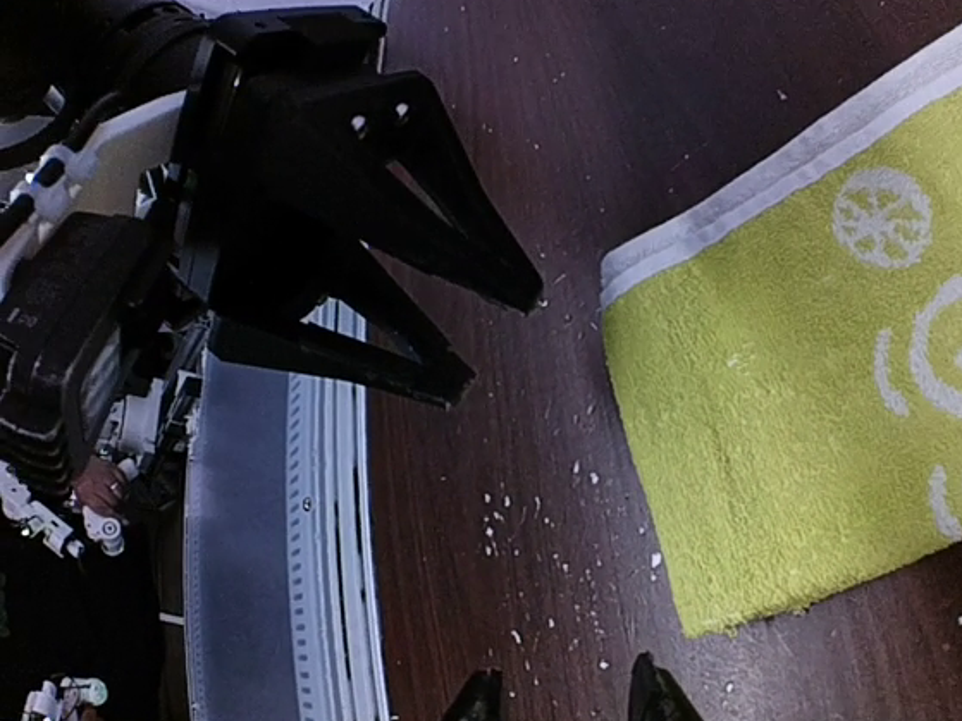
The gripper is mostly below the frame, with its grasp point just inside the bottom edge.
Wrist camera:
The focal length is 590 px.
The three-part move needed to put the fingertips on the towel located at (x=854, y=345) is 3.1 in right, 1.5 in up and 2.9 in forward.
